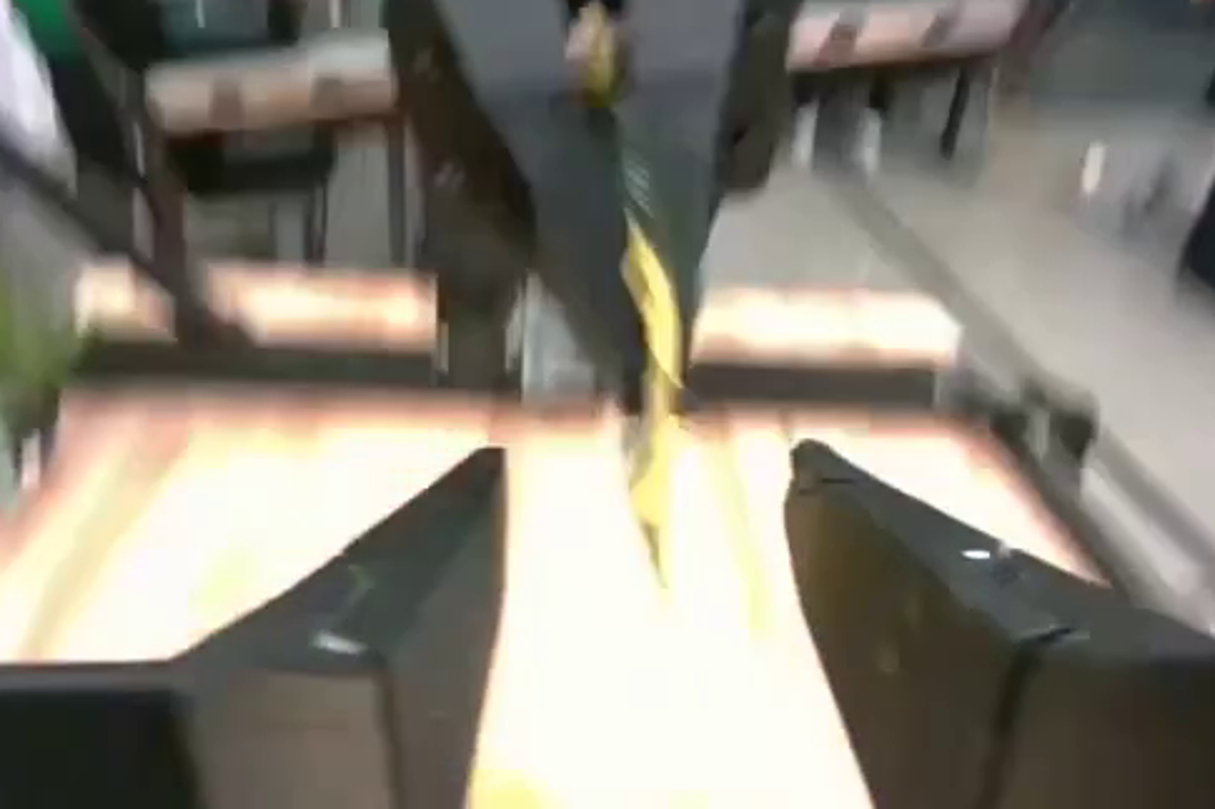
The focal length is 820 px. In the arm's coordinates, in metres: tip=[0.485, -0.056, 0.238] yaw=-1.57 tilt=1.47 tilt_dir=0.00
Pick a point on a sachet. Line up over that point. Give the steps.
Sachet: pixel (655, 329)
Spot straight below the gripper: (663, 490)
Offset right in the picture ≈ -0.001 m
Offset up in the picture ≈ 0.010 m
Picture right, in the arm's axes = (cos(yaw), sin(yaw)) = (cos(-1.57), sin(-1.57)) = (0.001, -1.000)
Picture up, in the arm's axes = (-sin(yaw), cos(yaw)) = (1.000, 0.001)
Move = offset right × picture right + offset up × picture up = -0.001 × (0.001, -1.000) + 0.010 × (1.000, 0.001) = (0.010, 0.001) m
Target = tip + move = (0.485, -0.056) + (0.010, 0.001) = (0.495, -0.055) m
Length of the move = √(0.010² + 0.001²) = 0.010 m
Already lined up (within 0.02 m)? 0.010 < 0.02, so yes
